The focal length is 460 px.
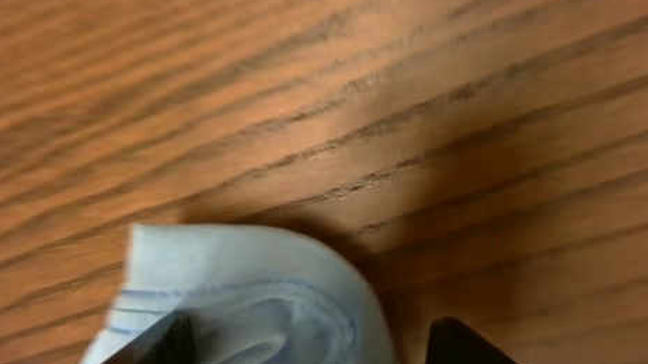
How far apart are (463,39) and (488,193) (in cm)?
3.6

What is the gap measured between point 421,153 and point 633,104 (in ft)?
0.15

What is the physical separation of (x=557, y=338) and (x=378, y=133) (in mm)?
63

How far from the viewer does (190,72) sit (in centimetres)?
11.5

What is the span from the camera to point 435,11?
10.4 cm

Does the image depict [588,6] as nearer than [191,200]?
Yes

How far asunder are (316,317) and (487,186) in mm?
50

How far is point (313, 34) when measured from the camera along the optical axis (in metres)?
0.11

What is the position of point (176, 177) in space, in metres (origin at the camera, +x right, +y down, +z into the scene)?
(-0.039, -0.001, 0.119)

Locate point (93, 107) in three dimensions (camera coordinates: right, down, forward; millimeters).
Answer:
(-63, -20, 121)

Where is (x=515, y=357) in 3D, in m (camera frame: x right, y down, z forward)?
(0.045, 0.042, 0.110)

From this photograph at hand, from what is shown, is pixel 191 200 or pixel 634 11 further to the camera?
pixel 191 200

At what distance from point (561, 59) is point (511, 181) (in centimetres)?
2.9

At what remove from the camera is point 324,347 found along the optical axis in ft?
0.36

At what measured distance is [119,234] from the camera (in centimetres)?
12.4

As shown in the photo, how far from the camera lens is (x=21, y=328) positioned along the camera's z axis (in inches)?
5.23

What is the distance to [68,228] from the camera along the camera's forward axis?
126 mm

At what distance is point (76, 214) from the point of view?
0.412 ft

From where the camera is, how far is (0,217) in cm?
13.0

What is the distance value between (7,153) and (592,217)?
154 millimetres
